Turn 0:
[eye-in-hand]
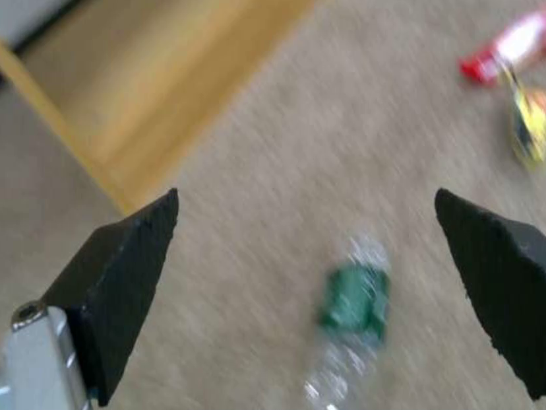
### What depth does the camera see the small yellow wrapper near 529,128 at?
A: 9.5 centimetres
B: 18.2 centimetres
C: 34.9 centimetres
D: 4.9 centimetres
C: 34.9 centimetres

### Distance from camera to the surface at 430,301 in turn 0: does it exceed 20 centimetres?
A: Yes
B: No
A: Yes

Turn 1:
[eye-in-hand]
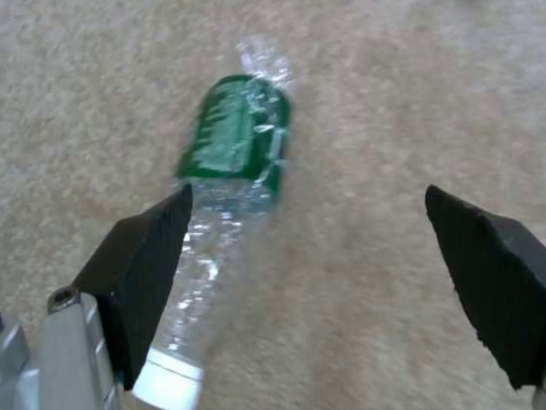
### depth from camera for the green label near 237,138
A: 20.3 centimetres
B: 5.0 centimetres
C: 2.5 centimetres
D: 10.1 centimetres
A: 20.3 centimetres

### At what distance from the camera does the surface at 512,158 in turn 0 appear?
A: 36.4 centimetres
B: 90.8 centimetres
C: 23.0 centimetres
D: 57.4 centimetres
A: 36.4 centimetres

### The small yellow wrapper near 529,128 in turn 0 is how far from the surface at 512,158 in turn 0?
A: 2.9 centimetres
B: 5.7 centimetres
A: 2.9 centimetres

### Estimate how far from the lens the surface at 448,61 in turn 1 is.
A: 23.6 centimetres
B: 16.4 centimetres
A: 23.6 centimetres

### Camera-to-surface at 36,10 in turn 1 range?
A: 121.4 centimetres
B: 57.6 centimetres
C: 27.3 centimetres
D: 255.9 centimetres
C: 27.3 centimetres

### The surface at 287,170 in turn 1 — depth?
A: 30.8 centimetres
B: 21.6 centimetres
B: 21.6 centimetres

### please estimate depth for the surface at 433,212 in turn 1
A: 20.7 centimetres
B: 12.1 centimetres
B: 12.1 centimetres

